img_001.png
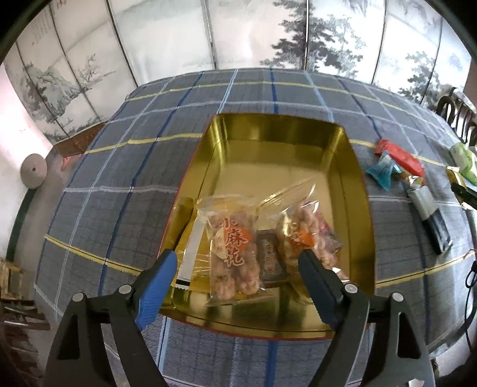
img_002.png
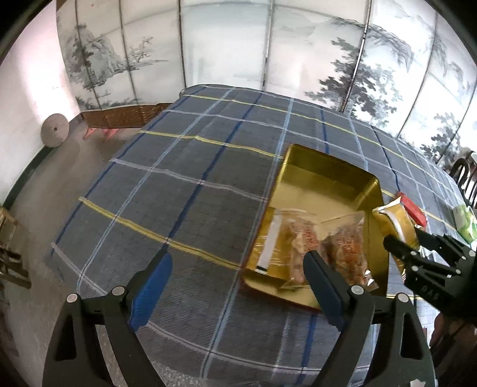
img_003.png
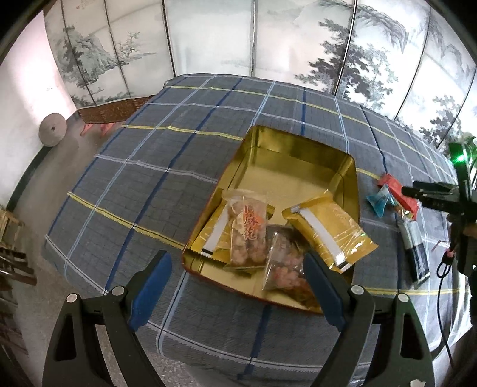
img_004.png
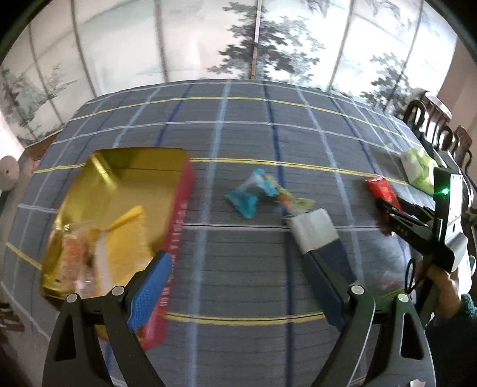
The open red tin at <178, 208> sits 190 millimetres from the camera.
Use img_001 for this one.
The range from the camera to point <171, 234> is 153 millimetres.
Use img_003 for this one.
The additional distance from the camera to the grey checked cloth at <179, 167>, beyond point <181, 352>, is 148 millimetres.
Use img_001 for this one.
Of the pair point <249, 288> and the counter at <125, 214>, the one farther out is the counter at <125, 214>.
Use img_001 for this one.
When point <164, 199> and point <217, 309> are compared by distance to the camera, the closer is point <217, 309>.
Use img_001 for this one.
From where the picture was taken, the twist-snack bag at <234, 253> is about 137 millimetres away.
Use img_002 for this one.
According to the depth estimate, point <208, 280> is 201 millimetres from the camera.
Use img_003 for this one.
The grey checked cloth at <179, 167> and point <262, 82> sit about 424 millimetres from each other.
